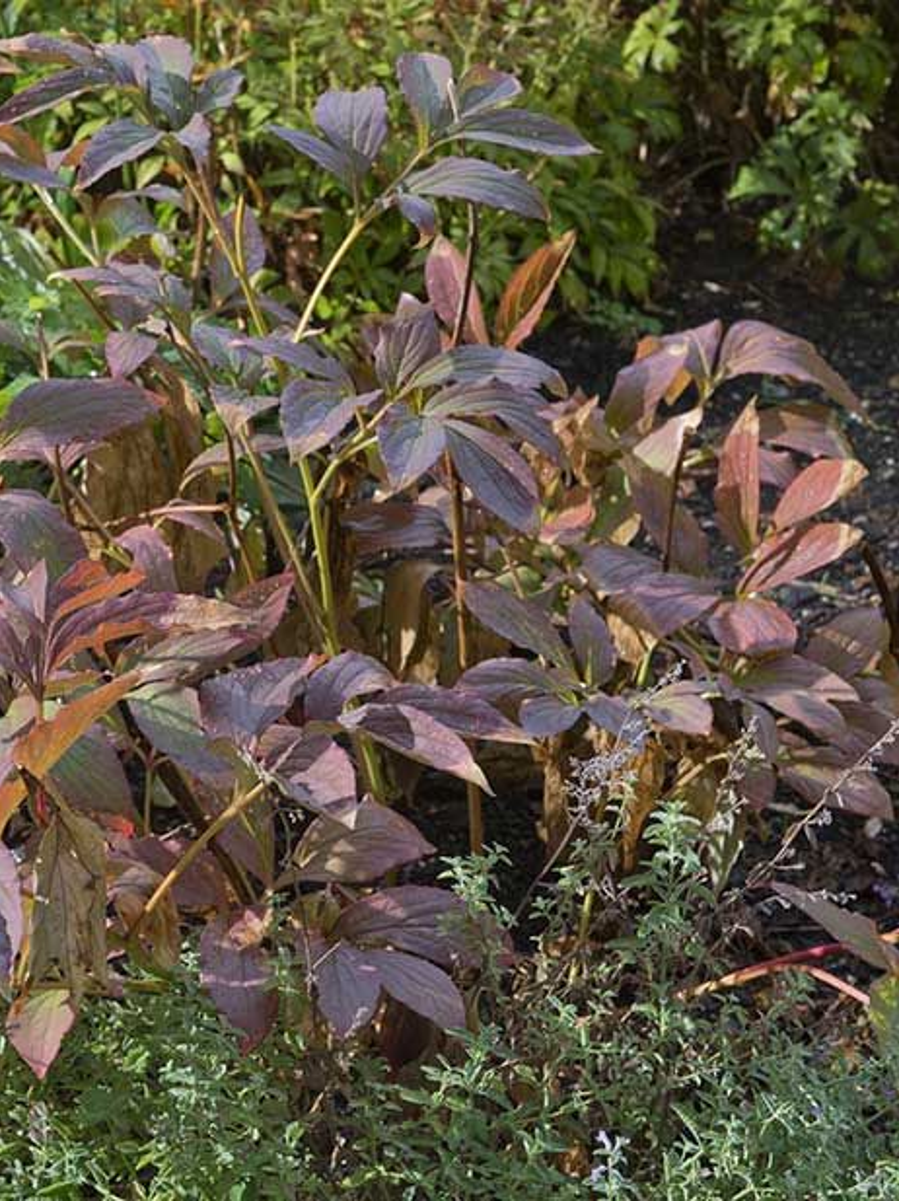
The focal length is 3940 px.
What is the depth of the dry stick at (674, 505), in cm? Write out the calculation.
Edge pixels: (678, 428), (670, 563)
Physical span ≈ 9.6 cm
Span in pixels = √((678 − 670)² + (563 − 428)²) = 135 px
Distance from the camera = focal length × physical span / span in pixels = 3940 × 9.6 / 135 = 280.2 cm
